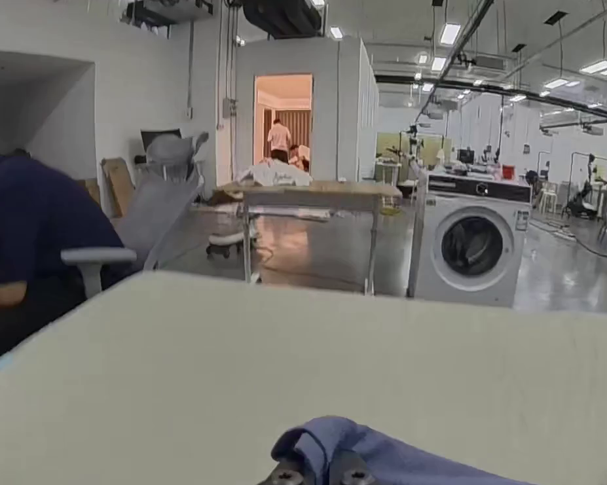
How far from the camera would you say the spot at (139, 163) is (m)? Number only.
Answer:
5.671
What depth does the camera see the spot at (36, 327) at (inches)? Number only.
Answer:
35.3
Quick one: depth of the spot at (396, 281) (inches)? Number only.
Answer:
108.4
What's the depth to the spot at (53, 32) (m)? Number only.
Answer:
3.676
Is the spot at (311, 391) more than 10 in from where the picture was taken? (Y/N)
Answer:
Y
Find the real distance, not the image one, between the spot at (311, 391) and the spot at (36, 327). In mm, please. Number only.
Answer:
874
